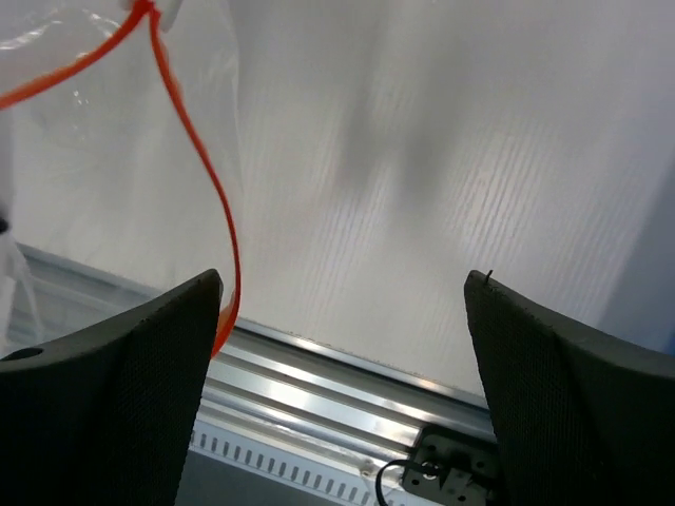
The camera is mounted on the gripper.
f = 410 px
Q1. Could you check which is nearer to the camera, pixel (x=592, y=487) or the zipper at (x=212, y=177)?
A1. Pixel (x=592, y=487), it seems.

